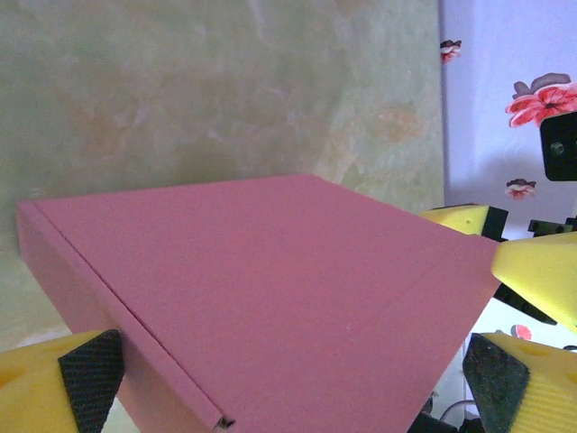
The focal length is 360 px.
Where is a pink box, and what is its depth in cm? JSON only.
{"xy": [287, 304], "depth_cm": 11.2}
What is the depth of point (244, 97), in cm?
24.6
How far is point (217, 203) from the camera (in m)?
0.178
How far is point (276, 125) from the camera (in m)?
0.272
